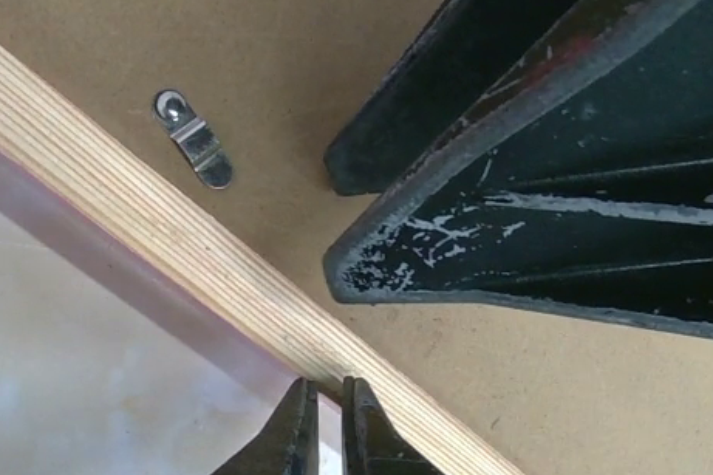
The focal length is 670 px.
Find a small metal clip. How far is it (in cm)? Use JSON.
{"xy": [189, 130], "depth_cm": 14.4}
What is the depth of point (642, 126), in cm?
9.9
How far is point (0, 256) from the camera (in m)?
0.14
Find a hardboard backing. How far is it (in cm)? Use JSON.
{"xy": [702, 433], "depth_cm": 23.0}
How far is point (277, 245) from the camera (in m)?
0.15
